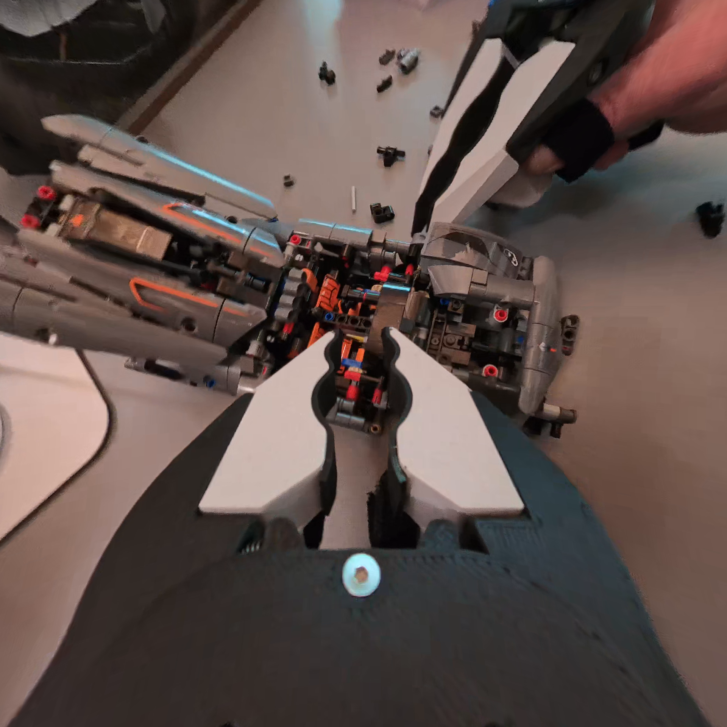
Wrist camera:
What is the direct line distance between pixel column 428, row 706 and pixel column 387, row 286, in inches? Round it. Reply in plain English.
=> As the crow flies, pixel column 428, row 706 to pixel column 387, row 286 is 6 inches.
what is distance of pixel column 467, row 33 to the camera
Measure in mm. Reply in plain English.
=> Looking through the camera, pixel column 467, row 33 is about 277 millimeters away.
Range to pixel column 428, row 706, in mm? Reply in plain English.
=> Seen from the camera, pixel column 428, row 706 lies at a depth of 37 millimeters.
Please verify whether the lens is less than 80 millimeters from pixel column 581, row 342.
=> no
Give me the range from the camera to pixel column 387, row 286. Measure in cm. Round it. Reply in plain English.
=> The range from the camera to pixel column 387, row 286 is 18 centimeters.
